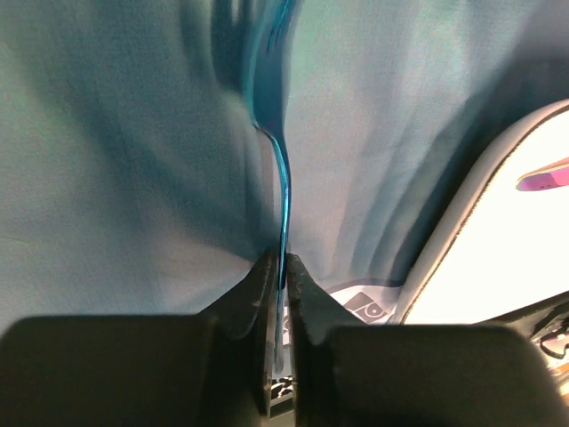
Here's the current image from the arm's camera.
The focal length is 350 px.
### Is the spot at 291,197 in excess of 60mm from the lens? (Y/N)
Y.

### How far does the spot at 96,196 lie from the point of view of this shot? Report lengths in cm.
10.1cm.

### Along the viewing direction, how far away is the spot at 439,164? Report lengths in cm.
Looks like 14.9cm.

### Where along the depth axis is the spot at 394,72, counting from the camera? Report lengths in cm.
The camera is 11.0cm from the spot at 394,72.

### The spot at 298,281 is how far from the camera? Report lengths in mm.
It's about 110mm away.

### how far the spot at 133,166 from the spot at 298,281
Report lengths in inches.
Just about 2.4in.

